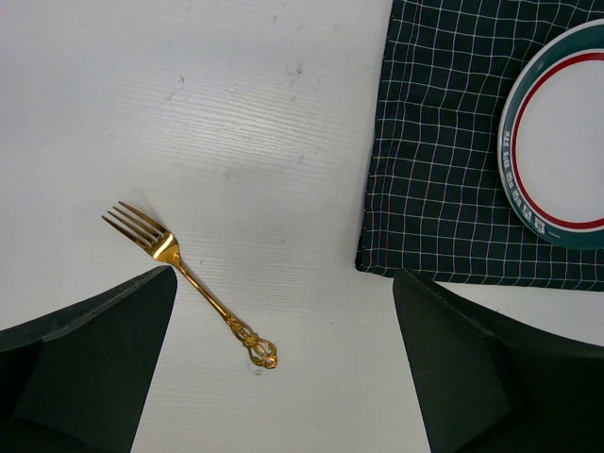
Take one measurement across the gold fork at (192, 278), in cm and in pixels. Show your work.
Physical size ~ 19.8 cm
Edge pixels: (118, 207), (277, 360)
Size in the image = sqrt((277 - 118)**2 + (360 - 207)**2) = 221 px
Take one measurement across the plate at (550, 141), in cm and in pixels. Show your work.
Physical size ~ 16.8 cm
Edge pixels: (550, 42), (550, 242)
Size in the image = 242 - 42 = 200 px
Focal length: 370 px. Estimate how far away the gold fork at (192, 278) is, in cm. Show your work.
Depth = focal length * physical size / size in the image = 370 * 19.8 / 221 = 33.1 cm
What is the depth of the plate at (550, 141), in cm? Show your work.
Depth = focal length * physical size / size in the image = 370 * 16.8 / 200 = 31.1 cm
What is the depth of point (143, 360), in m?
0.119
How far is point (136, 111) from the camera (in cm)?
29.7
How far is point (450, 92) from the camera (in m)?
0.315
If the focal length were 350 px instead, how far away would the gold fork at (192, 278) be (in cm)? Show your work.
Depth = focal length * physical size / size in the image = 350 * 19.8 / 221 = 31.4 cm
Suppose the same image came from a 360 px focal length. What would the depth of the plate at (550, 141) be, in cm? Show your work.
Depth = focal length * physical size / size in the image = 360 * 16.8 / 200 = 30.2 cm
